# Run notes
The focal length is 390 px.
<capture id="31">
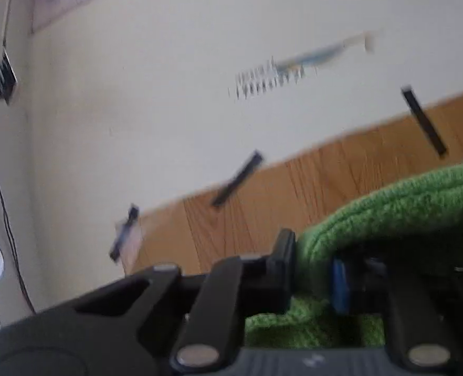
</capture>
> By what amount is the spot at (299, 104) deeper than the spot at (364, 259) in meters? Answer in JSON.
{"answer_m": 0.532}
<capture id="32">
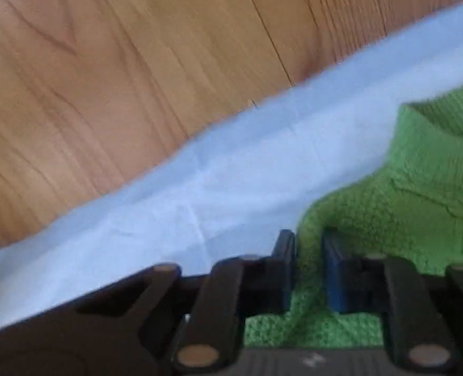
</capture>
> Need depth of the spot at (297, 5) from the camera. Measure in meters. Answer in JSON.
{"answer_m": 0.267}
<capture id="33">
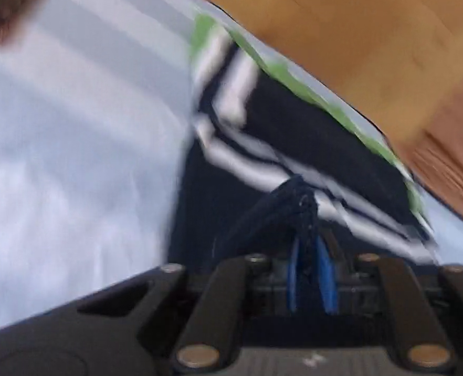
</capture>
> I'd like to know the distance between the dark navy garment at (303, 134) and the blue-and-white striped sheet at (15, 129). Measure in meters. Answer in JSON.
{"answer_m": 0.278}
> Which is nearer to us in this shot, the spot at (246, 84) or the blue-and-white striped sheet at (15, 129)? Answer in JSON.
{"answer": "blue-and-white striped sheet at (15, 129)"}
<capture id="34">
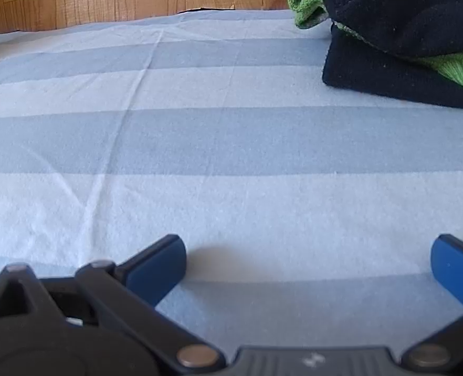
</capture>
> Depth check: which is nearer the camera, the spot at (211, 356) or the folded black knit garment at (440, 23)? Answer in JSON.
{"answer": "spot at (211, 356)"}
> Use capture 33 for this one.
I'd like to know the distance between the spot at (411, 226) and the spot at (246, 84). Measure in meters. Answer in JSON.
{"answer_m": 0.266}
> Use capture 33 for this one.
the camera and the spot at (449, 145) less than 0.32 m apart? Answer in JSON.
{"answer": false}
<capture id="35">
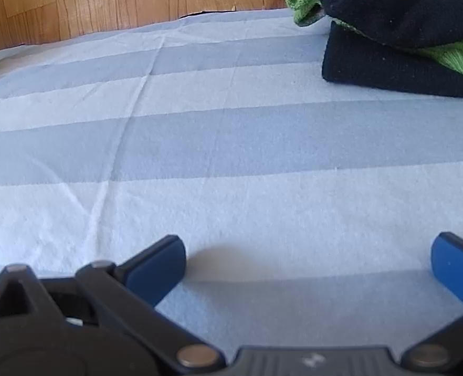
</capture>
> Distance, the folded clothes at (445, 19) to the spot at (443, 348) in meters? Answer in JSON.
{"answer_m": 0.206}
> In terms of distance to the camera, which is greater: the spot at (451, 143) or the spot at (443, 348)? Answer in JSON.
{"answer": "spot at (451, 143)"}
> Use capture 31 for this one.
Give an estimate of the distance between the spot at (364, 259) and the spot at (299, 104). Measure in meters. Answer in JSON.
{"answer_m": 0.560}
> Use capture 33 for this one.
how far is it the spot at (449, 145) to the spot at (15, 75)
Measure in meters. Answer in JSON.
{"answer_m": 0.770}
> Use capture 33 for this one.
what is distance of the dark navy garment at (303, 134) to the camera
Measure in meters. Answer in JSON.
{"answer_m": 0.392}
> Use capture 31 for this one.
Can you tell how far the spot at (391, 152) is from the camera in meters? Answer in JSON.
{"answer_m": 0.575}
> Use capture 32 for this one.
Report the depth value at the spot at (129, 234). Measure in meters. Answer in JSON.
{"answer_m": 0.285}
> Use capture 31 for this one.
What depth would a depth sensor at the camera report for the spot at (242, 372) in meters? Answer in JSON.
{"answer_m": 0.060}
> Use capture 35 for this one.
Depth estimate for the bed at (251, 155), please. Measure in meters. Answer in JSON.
{"answer_m": 0.207}
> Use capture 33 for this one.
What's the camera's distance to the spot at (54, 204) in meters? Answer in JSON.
{"answer_m": 0.198}
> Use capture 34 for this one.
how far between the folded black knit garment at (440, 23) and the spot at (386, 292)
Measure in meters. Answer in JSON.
{"answer_m": 0.167}
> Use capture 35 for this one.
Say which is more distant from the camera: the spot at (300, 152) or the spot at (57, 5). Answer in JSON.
{"answer": "spot at (57, 5)"}
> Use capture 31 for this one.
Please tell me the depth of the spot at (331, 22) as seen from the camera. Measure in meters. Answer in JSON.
{"answer_m": 0.645}
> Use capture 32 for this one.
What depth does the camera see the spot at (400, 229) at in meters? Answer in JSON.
{"answer_m": 0.160}
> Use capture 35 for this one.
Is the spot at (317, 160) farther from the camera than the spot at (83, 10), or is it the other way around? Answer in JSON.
{"answer": "spot at (83, 10)"}
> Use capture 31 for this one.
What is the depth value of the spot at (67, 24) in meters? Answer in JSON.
{"answer_m": 0.831}
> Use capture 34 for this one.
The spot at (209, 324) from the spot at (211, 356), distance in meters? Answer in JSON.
{"answer_m": 0.075}
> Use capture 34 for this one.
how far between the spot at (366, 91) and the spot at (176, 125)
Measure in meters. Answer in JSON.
{"answer_m": 0.123}
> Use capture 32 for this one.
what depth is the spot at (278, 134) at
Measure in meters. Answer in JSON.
{"answer_m": 0.278}
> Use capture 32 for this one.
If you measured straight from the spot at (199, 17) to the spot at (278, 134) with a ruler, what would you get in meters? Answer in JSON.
{"answer_m": 0.103}
